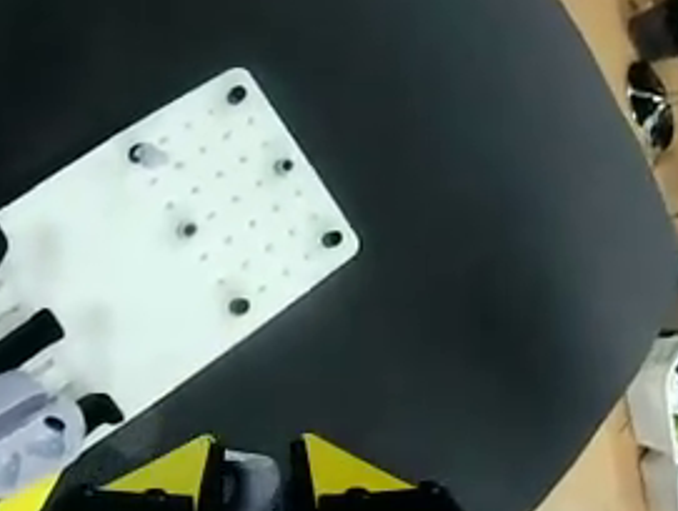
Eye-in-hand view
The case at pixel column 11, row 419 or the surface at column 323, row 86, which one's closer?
case at pixel column 11, row 419
